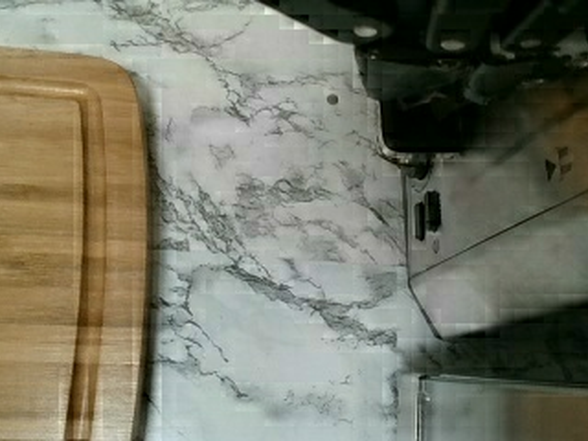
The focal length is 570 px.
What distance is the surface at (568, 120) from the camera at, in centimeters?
Its depth is about 13.5 cm.

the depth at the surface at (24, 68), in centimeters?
About 26.2 cm.

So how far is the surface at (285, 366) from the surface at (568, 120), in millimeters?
About 168 mm apart.

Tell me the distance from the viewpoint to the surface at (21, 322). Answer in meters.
0.235 m from the camera.

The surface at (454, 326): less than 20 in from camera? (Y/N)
Y.

